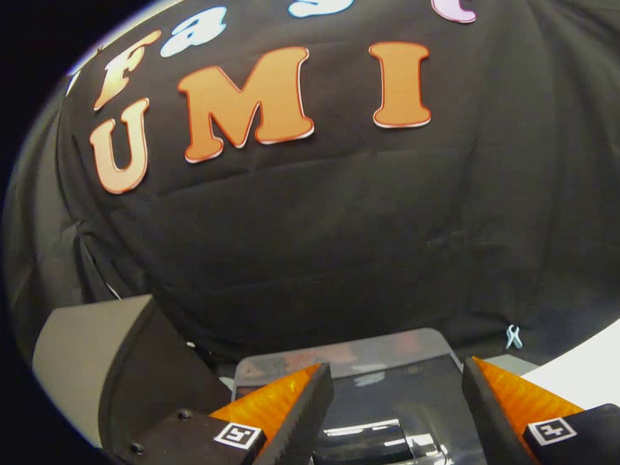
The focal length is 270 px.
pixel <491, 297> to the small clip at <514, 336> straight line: 11 inches
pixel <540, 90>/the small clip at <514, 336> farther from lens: the small clip at <514, 336>
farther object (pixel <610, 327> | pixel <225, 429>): pixel <610, 327>
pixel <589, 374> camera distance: 9 inches
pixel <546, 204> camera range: 26 inches
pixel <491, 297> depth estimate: 34 inches
